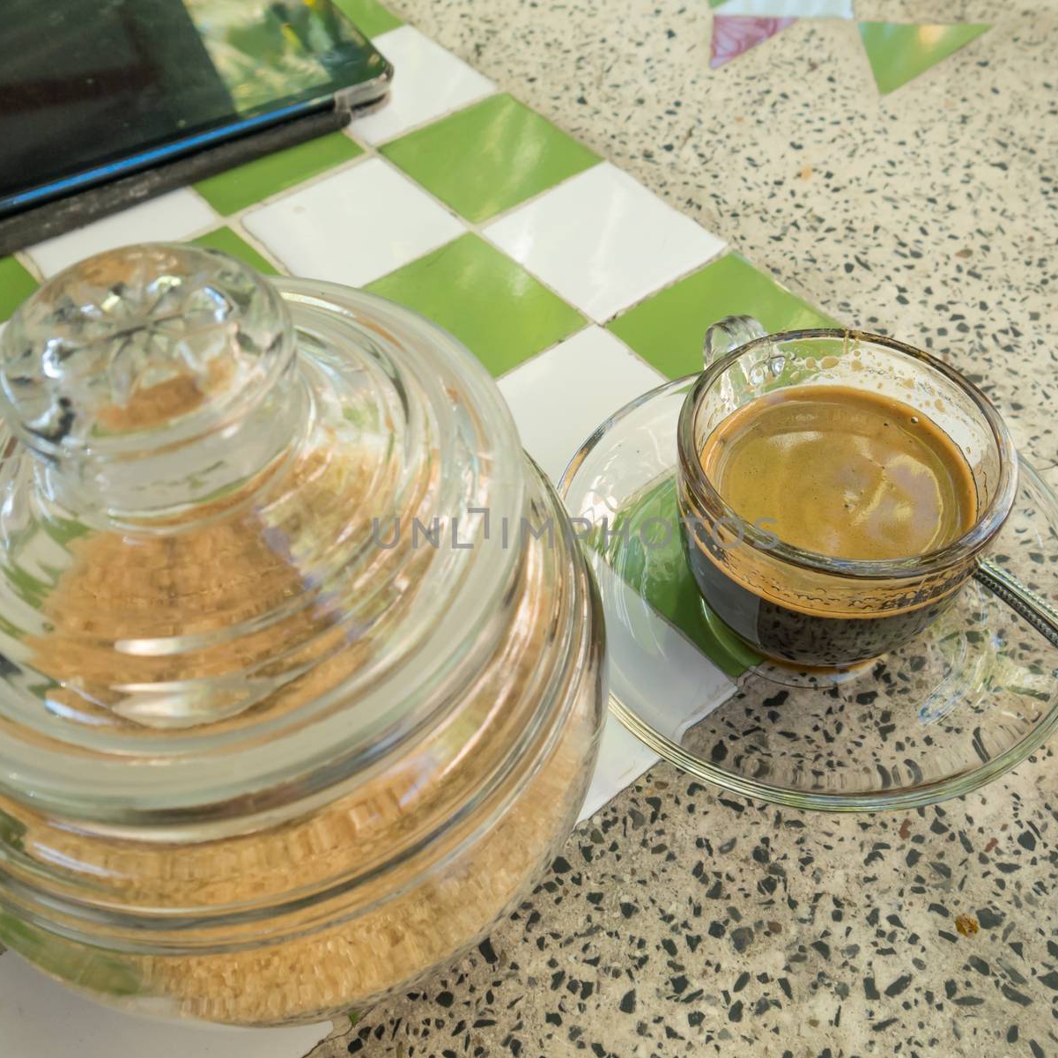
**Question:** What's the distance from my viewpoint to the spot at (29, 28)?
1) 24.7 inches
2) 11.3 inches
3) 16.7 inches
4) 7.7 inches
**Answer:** 3) 16.7 inches

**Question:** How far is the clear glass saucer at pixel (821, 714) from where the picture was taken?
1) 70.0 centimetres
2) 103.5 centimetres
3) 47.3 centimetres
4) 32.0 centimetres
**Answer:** 4) 32.0 centimetres

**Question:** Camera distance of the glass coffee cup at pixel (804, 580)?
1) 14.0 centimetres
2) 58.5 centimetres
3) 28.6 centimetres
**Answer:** 3) 28.6 centimetres

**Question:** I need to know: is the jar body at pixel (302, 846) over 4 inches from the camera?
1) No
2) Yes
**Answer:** 2) Yes

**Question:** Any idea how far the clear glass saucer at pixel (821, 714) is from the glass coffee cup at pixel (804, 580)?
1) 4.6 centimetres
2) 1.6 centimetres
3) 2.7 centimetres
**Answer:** 1) 4.6 centimetres

